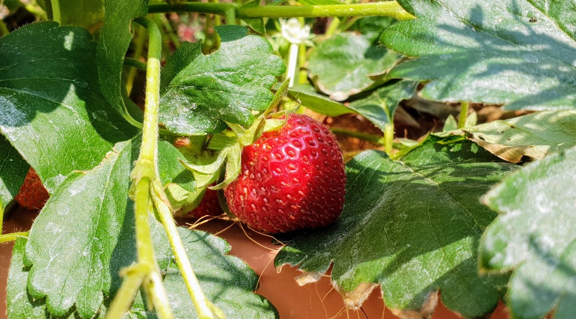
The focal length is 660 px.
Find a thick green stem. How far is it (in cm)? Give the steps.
Location: (151, 92)
Edge pixels: (150, 176), (151, 20)
Span in the image = √((151 − 150)² + (176 − 20)²) = 156 px
Actual span ≈ 3.7 cm
Depth = focal length × actual span / span in the image = 660 × 3.7 / 156 = 15.7 cm
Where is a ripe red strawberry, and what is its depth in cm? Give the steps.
Location: (290, 179)
Edge pixels: (242, 220), (335, 137)
Span in the image = √((335 − 242)² + (220 − 137)²) = 125 px
Actual span ≈ 3.4 cm
Depth = focal length × actual span / span in the image = 660 × 3.4 / 125 = 18.0 cm
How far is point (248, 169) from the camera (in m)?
0.179
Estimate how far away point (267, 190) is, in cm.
17.7
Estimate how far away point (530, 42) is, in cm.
15.7
